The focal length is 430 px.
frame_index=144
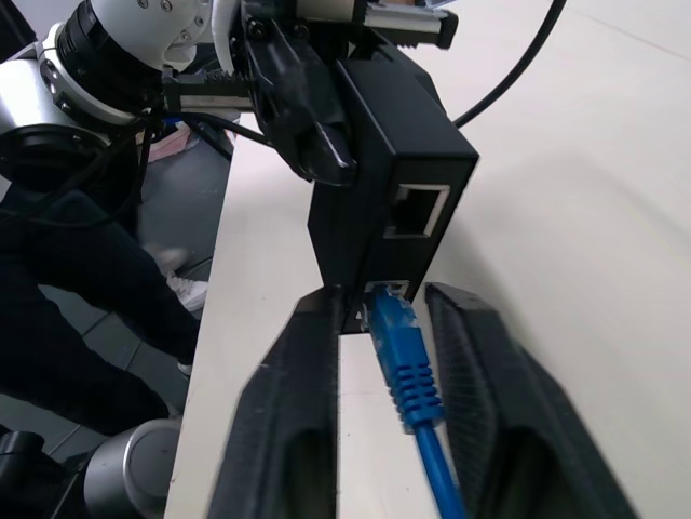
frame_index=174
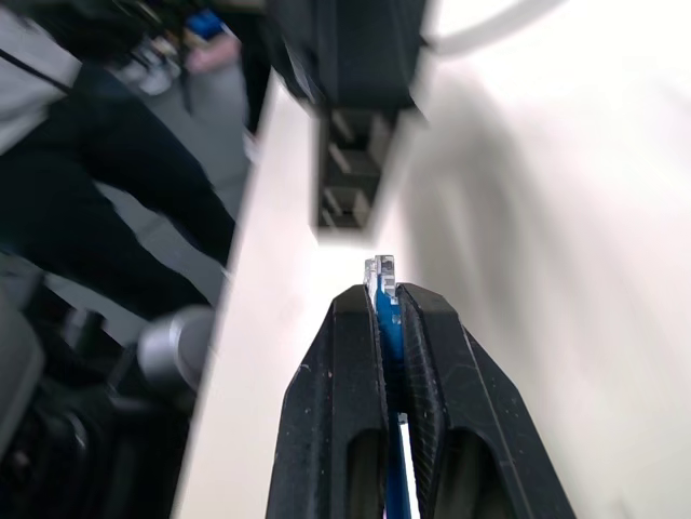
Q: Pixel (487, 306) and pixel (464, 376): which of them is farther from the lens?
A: pixel (487, 306)
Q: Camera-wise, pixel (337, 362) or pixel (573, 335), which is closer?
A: pixel (337, 362)
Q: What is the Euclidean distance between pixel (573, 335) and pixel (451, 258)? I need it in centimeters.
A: 5.7
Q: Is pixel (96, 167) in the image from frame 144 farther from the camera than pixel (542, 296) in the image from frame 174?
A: Yes.
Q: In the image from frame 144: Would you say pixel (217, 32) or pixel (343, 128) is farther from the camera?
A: pixel (217, 32)
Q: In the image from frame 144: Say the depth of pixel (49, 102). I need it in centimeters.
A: 23.1
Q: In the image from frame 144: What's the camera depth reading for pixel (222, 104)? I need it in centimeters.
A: 15.1
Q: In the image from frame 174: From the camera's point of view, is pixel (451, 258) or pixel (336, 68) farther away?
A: pixel (451, 258)
